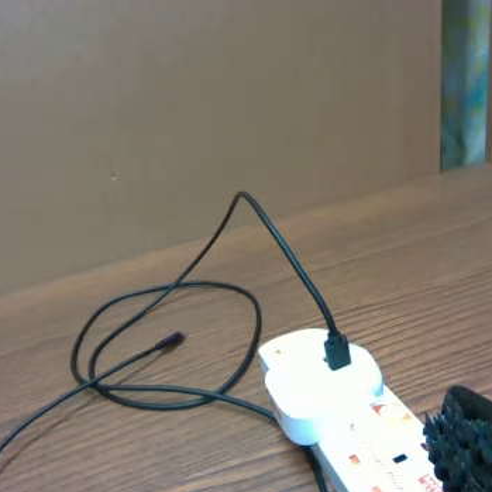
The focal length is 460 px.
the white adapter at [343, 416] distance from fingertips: 7.9 in
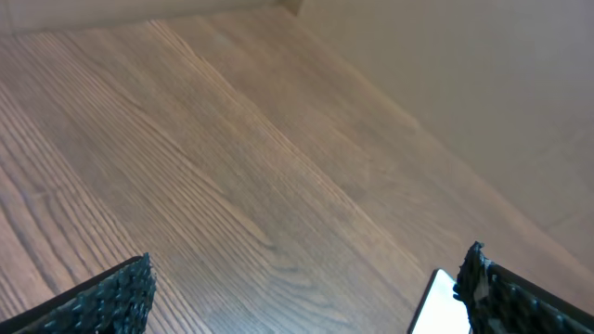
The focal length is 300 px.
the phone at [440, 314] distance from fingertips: 16.5 in
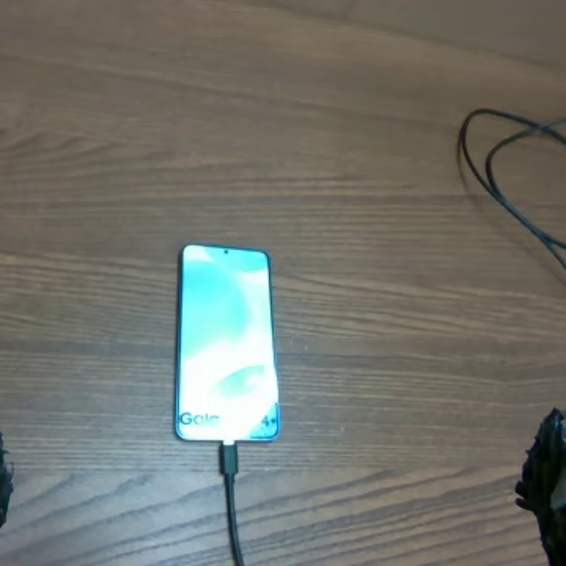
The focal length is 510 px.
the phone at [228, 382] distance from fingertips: 11.2 in
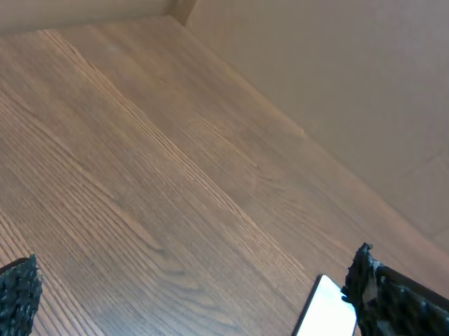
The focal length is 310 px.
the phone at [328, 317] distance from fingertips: 17.3 in
